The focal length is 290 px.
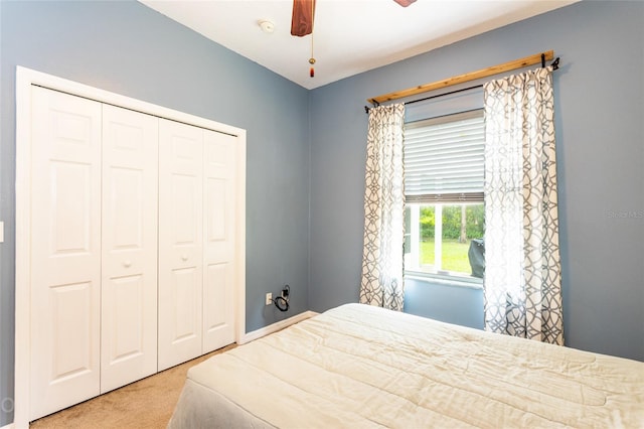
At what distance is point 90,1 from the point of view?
1.93m

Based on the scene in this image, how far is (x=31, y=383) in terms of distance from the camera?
172cm

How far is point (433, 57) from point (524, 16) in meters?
0.72

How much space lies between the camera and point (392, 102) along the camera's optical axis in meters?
3.01

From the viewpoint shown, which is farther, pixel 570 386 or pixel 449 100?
pixel 449 100

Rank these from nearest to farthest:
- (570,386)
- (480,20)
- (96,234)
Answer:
(570,386) < (96,234) < (480,20)

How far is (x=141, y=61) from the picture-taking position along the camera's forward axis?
2188 mm

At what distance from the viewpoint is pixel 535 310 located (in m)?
2.15

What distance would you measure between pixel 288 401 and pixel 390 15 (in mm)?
2624

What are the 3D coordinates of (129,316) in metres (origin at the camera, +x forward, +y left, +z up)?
(2.14, 1.40, -0.74)

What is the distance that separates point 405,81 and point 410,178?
0.98 meters

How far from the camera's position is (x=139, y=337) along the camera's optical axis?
7.19 feet

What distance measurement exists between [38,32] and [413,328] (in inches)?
112

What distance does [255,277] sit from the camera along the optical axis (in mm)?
3035

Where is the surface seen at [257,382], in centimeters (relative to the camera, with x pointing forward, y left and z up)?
(115, 25, -66)

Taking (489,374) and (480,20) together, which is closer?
(489,374)

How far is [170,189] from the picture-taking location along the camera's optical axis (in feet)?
7.79

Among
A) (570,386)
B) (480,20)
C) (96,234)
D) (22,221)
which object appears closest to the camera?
(570,386)

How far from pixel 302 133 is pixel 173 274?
6.97 feet

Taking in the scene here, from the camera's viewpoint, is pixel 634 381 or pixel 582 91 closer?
pixel 634 381

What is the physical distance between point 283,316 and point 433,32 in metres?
3.16

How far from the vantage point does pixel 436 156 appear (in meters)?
2.78

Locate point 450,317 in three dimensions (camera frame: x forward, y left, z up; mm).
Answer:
(2660, -1162, -934)
